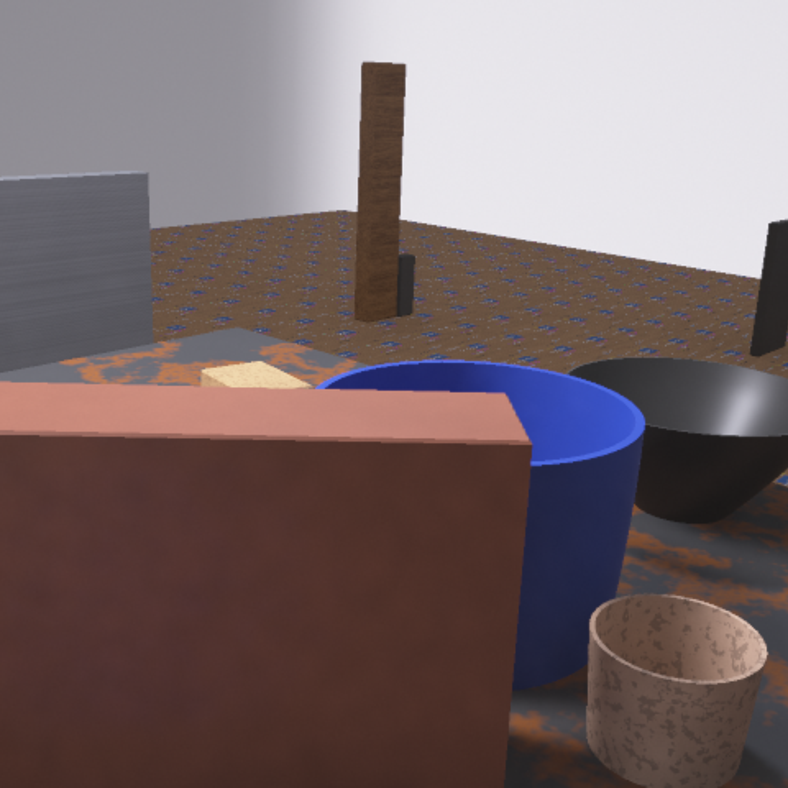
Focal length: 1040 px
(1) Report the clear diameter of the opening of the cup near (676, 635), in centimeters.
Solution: 4.7 centimetres
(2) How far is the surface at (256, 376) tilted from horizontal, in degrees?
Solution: 0 deg
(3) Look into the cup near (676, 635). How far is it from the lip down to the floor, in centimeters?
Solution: 3.1 centimetres
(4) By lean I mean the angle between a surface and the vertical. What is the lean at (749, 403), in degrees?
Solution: 31 deg
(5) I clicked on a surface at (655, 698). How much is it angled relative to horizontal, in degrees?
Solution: 86 deg
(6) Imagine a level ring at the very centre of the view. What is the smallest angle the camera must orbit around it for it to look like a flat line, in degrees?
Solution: 17 deg
